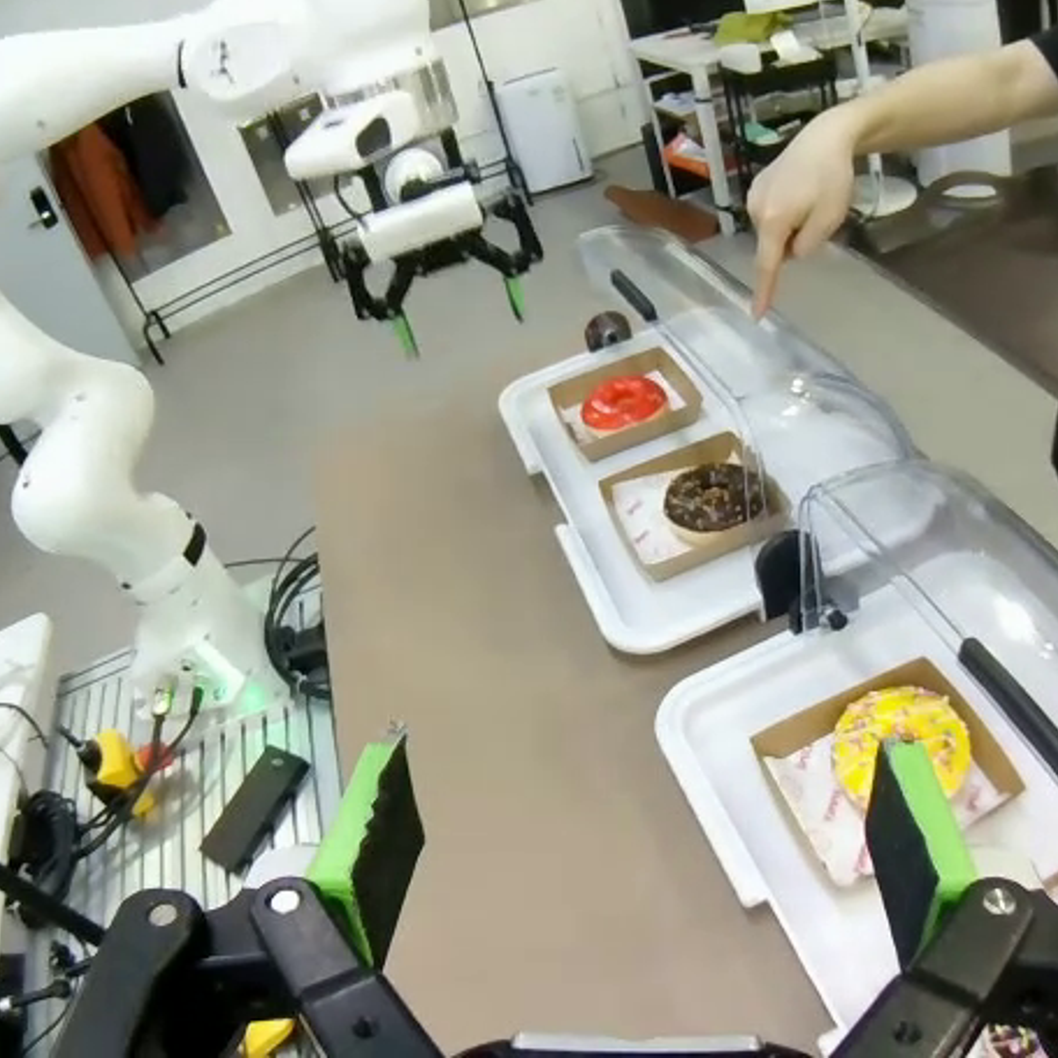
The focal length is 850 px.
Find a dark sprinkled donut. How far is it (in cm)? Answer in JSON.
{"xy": [715, 495], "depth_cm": 76.1}
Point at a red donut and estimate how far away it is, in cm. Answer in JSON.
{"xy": [622, 402], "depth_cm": 87.8}
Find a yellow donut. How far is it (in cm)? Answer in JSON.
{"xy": [919, 715], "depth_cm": 53.1}
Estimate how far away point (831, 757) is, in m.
0.541
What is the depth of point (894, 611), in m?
0.632
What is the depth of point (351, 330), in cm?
313.6
